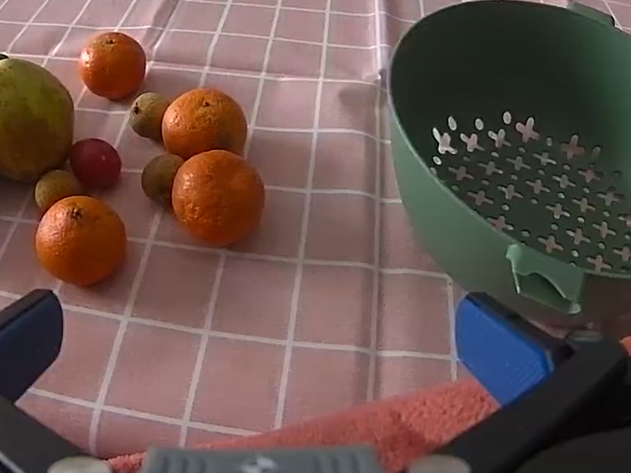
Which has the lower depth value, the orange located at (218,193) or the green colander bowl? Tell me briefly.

The orange is the nearer one.

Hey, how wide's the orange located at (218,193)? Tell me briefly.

It's about 4.6cm across.

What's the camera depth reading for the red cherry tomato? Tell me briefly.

Roughly 32.3cm from the viewpoint.

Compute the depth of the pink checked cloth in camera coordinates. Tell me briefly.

The pink checked cloth sits about 47.2cm away.

